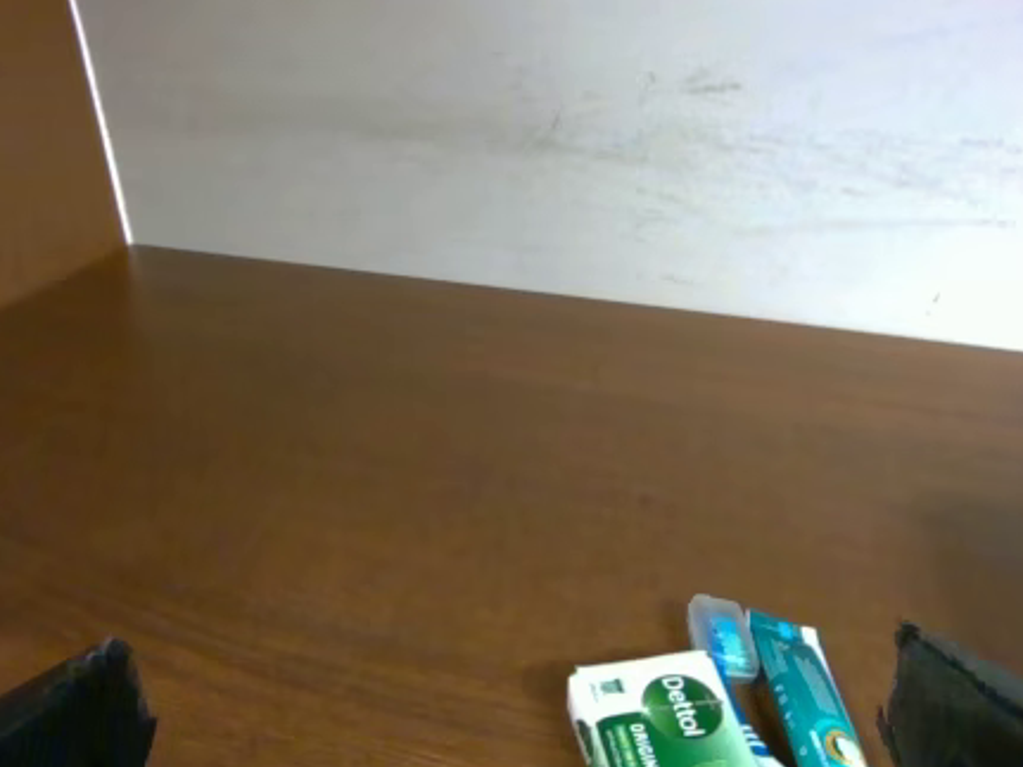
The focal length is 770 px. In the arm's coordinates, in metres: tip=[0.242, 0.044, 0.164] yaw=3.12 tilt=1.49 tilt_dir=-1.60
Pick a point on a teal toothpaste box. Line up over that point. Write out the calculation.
Teal toothpaste box: pixel (789, 639)
Going straight down, the gripper lands: below the picture
Error right in the picture ~ 0.112 m
Error up in the picture ~ 0.153 m
Picture right, in the arm's axes = (cos(yaw), sin(yaw)) = (cos(3.12), sin(3.12)) = (-1.000, 0.022)
Picture up, in the arm's axes = (-sin(yaw), cos(yaw)) = (-0.022, -1.000)
Move = error right * picture right + error up * picture up = 0.112 * (-1.000, 0.022) + 0.153 * (-0.022, -1.000) = (-0.115, -0.151) m
Goal = tip + move = (0.242, 0.044) + (-0.115, -0.151) = (0.127, -0.107) m
Length of the move = sqrt((-0.115)**2 + (-0.151)**2) = 0.190 m
Lined up already (within 0.02 m)? 0.190 >= 0.02, so no
